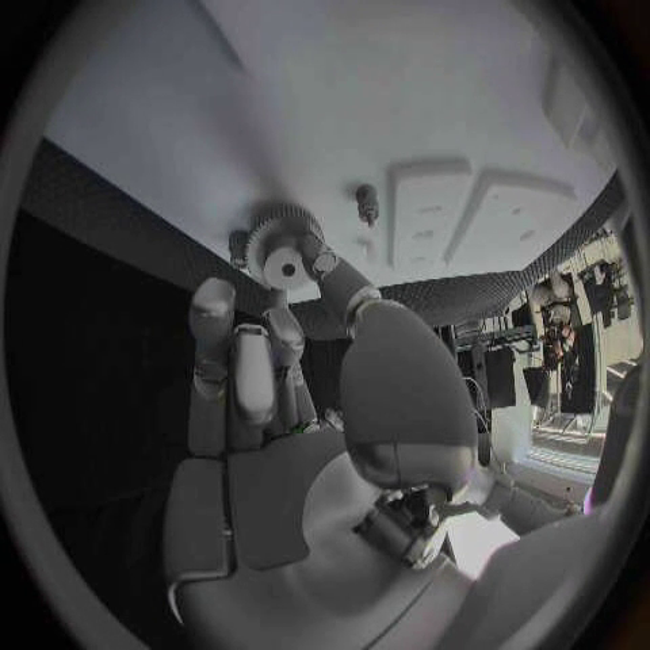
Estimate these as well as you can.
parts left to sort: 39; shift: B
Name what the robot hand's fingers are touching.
a round toothed gear
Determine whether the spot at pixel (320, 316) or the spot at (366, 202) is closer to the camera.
The spot at (366, 202).
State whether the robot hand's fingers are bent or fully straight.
bent
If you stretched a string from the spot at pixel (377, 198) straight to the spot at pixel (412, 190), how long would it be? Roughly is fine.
1 inch.
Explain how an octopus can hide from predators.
An octopus can change its skin's colour and texture to blend in with its surroundings.
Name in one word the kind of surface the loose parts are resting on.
table
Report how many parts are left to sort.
There are 39 parts left to sort.
